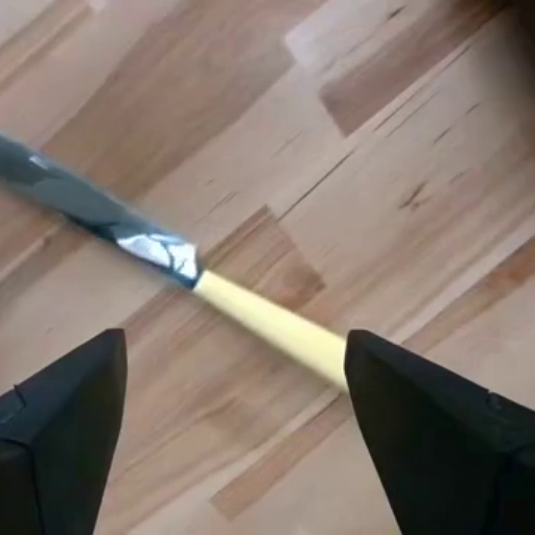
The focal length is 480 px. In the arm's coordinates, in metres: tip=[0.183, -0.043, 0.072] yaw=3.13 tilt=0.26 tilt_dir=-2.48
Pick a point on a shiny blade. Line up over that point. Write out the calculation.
Shiny blade: at (28, 173)
Spot straight below the gripper: (184, 284)
Gap right in the image ≈ -0.054 m
Gap up in the image ≈ 0.042 m
Image right, in the arm's axes = (cos(yaw), sin(yaw)) = (cos(3.13), sin(3.13)) = (-1.000, 0.012)
Image up, in the arm's axes = (-sin(yaw), cos(yaw)) = (-0.012, -1.000)
Move = gap right · image right + gap up · image up = -0.054 · (-1.000, 0.012) + 0.042 · (-0.012, -1.000) = (0.053, -0.043) m
Target = tip + move = (0.183, -0.043) + (0.053, -0.043) = (0.236, -0.086) m
Distance to move = √(0.053² + (-0.043)²) = 0.068 m
Already lined up (within 0.02 m)? 0.068 ≥ 0.02, so no
